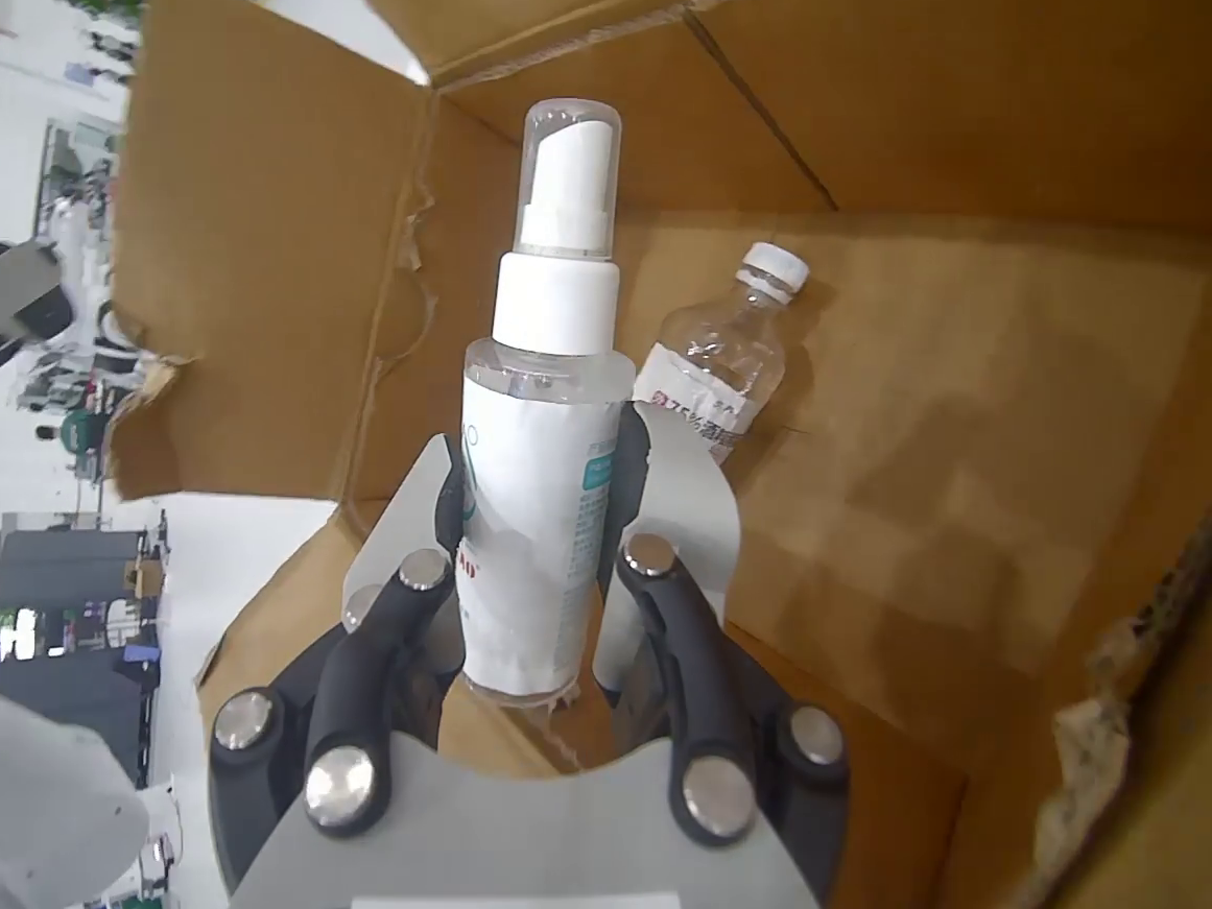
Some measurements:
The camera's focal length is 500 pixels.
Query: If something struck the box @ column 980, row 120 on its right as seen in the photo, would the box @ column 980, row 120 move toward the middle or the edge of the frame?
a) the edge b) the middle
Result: b
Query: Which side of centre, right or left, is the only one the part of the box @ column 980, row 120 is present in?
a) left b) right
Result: b
